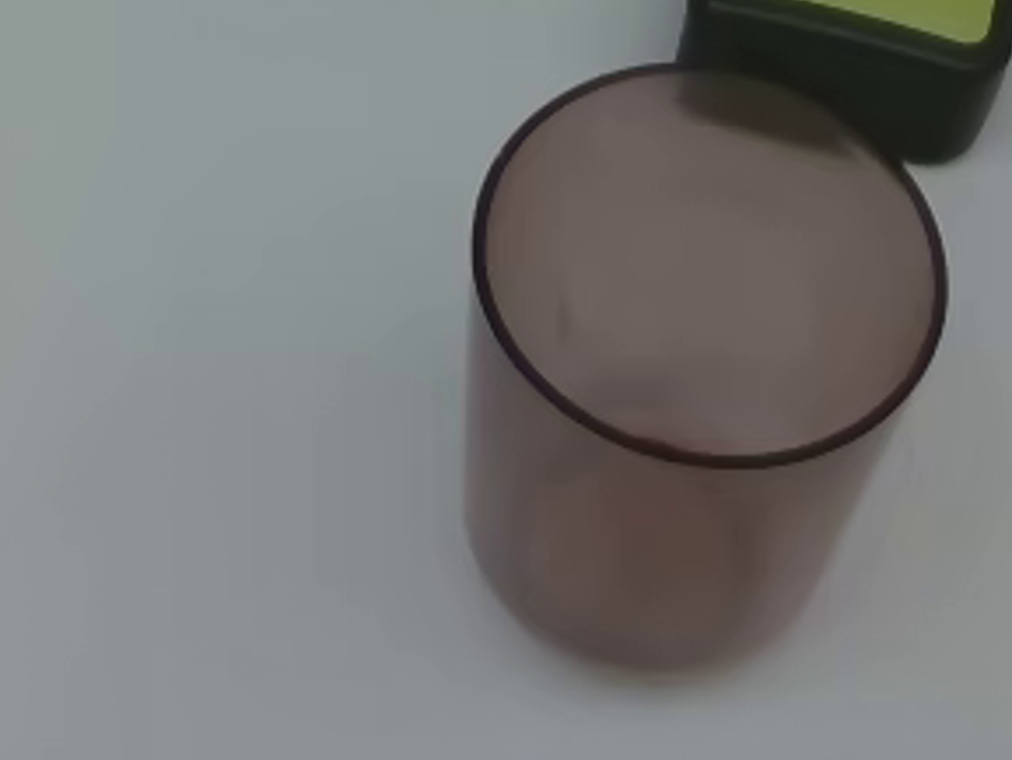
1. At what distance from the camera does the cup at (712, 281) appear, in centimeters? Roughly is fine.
36
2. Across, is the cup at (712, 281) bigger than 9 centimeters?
No.
